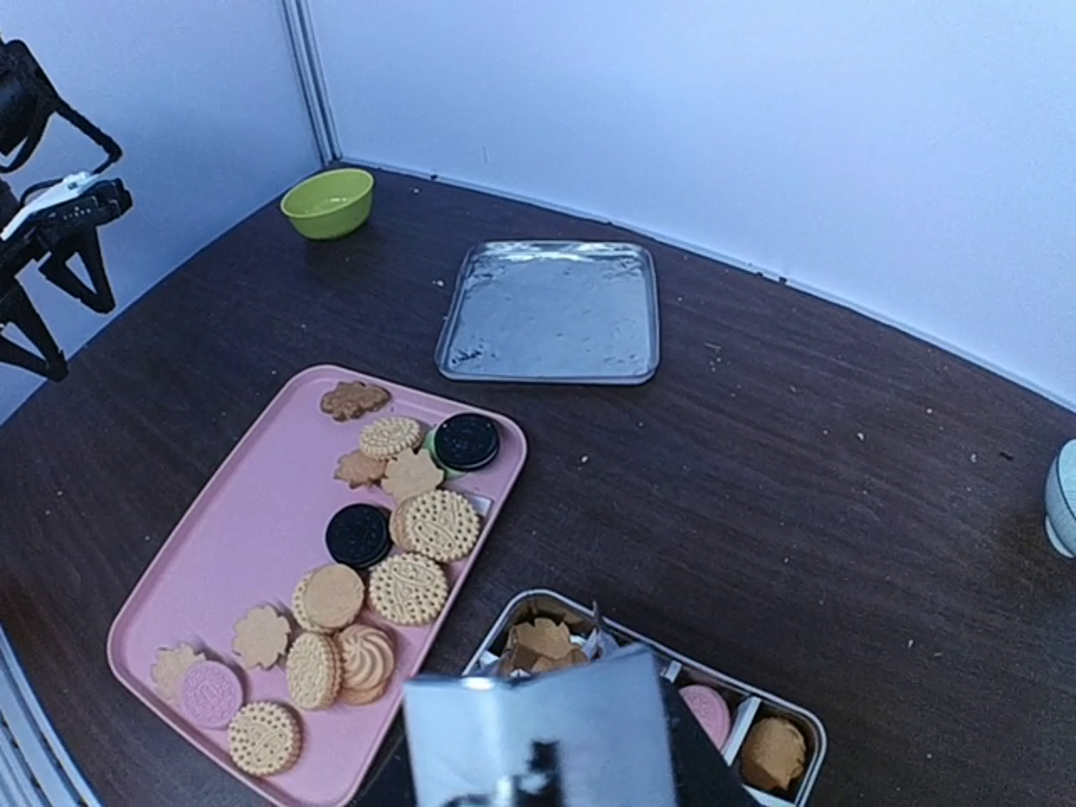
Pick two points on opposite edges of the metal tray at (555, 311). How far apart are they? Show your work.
True size ≈ 18.8 cm
Opposite edges: (449, 313), (656, 313)
Apparent size = 656 - 449 = 207 px
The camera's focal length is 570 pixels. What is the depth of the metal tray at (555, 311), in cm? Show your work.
Distance from the camera = focal length · true size / apparent size = 570 · 18.8 / 207 = 51.8 cm
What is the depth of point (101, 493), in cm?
39.4
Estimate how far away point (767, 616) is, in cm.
32.2
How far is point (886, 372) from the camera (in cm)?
45.6
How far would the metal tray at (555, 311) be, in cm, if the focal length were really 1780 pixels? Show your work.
Distance from the camera = focal length · true size / apparent size = 1780 · 18.8 / 207 = 161.7 cm
